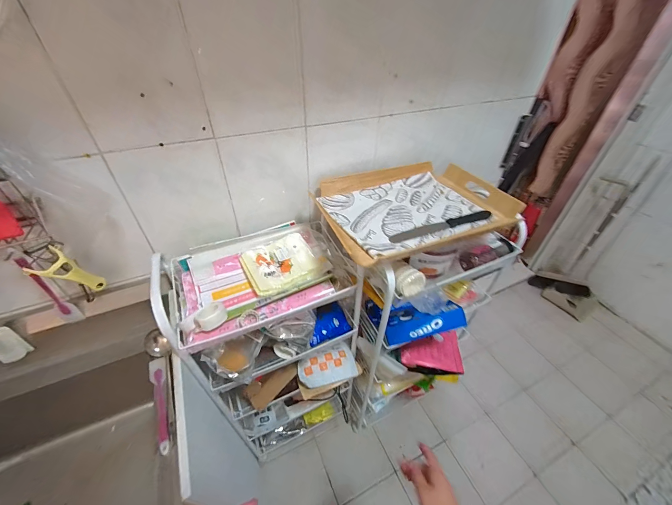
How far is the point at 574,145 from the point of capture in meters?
1.527

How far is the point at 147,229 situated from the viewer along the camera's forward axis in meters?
0.645

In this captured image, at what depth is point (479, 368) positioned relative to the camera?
1478mm

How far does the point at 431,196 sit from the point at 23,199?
0.841 metres

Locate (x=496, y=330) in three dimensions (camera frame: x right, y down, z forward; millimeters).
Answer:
(853, 416, 1502)

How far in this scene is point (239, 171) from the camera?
0.654 meters

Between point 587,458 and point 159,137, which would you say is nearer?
point 159,137

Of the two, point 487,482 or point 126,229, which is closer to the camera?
point 126,229

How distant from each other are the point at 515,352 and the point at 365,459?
923mm

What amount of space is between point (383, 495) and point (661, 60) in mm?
2068

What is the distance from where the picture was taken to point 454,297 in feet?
2.734

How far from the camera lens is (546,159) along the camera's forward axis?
5.446 feet

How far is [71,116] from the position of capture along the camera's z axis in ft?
1.547

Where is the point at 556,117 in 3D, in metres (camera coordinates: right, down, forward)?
(1.250, -0.762, 1.602)

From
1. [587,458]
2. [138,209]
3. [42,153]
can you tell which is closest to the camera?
[42,153]

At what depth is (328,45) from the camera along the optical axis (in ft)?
1.896

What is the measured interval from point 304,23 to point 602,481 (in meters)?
1.889

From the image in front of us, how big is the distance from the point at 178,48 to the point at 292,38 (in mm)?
206

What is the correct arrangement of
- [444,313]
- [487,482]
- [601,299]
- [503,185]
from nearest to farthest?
[444,313]
[487,482]
[601,299]
[503,185]

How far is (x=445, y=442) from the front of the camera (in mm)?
1201

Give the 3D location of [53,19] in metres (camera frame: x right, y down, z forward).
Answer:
(-0.402, -0.332, 0.403)

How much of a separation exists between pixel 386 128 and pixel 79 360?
38.38 inches
